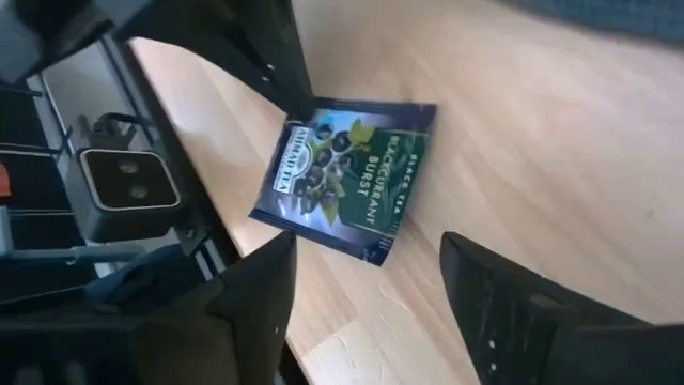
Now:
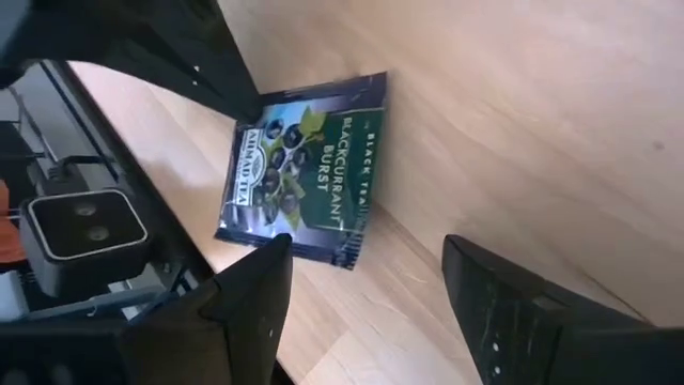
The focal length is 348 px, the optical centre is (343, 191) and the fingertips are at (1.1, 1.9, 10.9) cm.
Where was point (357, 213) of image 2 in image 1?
[390, 220]
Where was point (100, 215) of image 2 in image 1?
[141, 175]
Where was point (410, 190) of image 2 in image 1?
[439, 208]
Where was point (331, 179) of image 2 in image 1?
[372, 186]
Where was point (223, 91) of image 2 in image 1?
[288, 91]
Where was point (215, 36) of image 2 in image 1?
[289, 39]
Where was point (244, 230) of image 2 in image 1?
[279, 214]
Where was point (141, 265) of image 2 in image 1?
[168, 227]
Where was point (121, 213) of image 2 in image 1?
[159, 176]
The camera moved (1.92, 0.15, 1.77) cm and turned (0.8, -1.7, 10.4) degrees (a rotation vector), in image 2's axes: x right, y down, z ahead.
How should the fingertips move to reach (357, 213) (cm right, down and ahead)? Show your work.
In image 1: (390, 220)
Lens distortion: small
Without the rotation = (390, 220) rotated by (-0.8, 1.7, -10.4) degrees = (406, 215)
Disparity in x = 406 - 357 = 49 px
Pixels from centre = 406 - 343 = 63 px
Depth = (focal length × move right - pixels from centre × move ahead) / disparity = (348 × 1.92 - 63 × 1.77) / 49 = (668.16 - 111.51) / 49 = 556.65 / 49 = 11.4 cm
Right of the camera = (x - centre x) × depth / focal length = (357 - 343) × 11.4 / 348 = 0.5 cm
Down from the camera = (y - centre y) × depth / focal length = (213 - 191) × 11.4 / 348 = 0.7 cm
Offset = (right, down, depth) - fingertips = (0.5, 0.7, 11.4) - (1.1, 1.9, 10.9) = (-0.6, -1.2, 0.5) cm
If I closed now, would that point be between the fingertips? maybe
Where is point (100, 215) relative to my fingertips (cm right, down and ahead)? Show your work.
In image 1: (141, 175)
Lens distortion: small
Without the rotation = (141, 175) rotated by (-0.8, 1.7, -10.4) degrees = (155, 215)
Disparity in x = 155 - 100 = 55 px
Pixels from centre = 155 - 343 = -188 px
Depth = (focal length × move right - pixels from centre × move ahead) / disparity = (348 × 1.92 - (-188) × 1.77) / 55 = (668.16 - (-332.76)) / 55 = 1000.92 / 55 = 18.2 cm
Right of the camera = (x - centre x) × depth / focal length = (100 - 343) × 18.2 / 348 = -12.7 cm
Down from the camera = (y - centre y) × depth / focal length = (215 - 191) × 18.2 / 348 = 1.3 cm
Offset = (right, down, depth) - fingertips = (-12.7, 1.3, 18.2) - (1.1, 1.9, 10.9) = (-13.8, -0.6, 7.3) cm
If I closed now, would that point be between the fingertips? no
